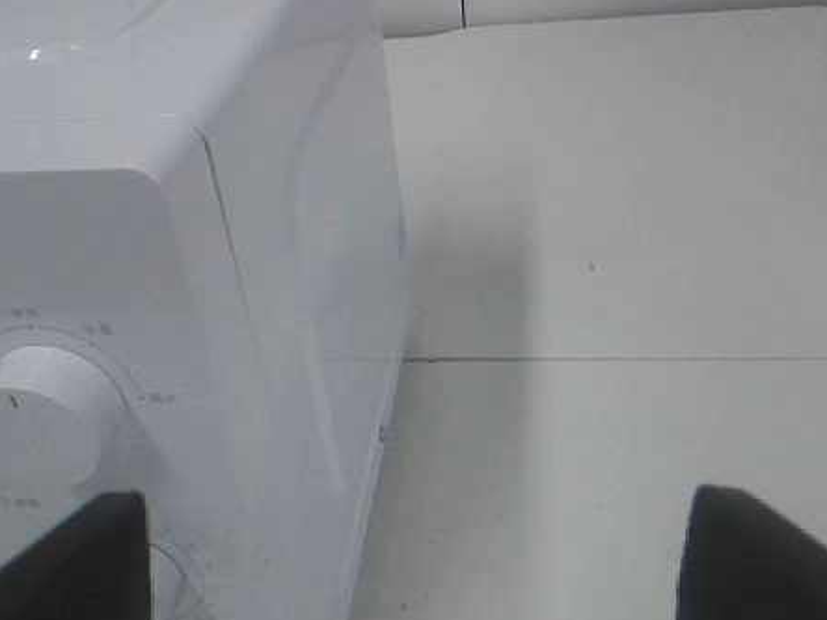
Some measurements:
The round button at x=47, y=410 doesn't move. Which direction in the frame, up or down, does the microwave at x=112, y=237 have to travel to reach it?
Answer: Down.
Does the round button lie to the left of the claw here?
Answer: Yes.
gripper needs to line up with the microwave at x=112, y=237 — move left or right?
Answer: Left.
